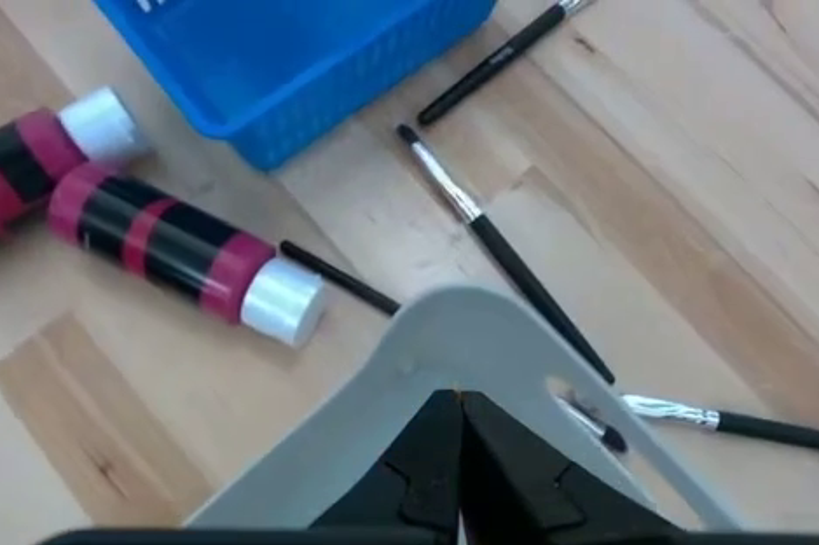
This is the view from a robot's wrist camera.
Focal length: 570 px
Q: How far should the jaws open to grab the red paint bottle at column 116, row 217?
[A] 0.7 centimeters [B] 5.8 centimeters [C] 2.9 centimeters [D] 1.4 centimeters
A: C
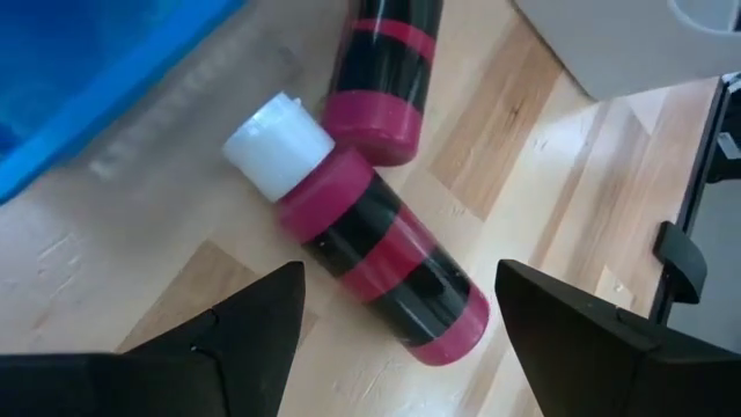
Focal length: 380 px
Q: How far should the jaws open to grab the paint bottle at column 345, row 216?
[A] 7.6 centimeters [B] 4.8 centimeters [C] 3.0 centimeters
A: C
